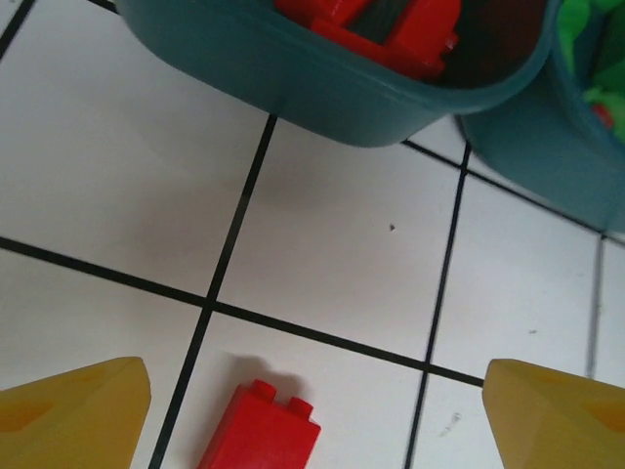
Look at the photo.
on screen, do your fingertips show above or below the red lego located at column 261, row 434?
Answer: above
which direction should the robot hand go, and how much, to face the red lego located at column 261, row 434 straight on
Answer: left by 1.8 centimetres, down by 4.7 centimetres
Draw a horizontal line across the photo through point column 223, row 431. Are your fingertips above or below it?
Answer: above
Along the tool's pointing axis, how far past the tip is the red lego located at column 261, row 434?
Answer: about 1.9 centimetres
